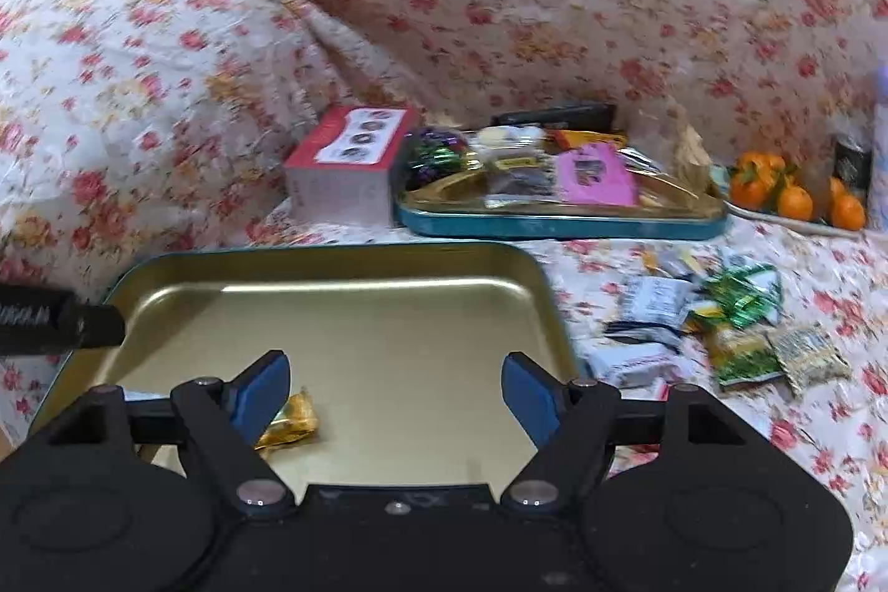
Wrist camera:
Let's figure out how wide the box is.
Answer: 4.4 inches.
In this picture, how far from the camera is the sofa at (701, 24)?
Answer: 14.3 inches.
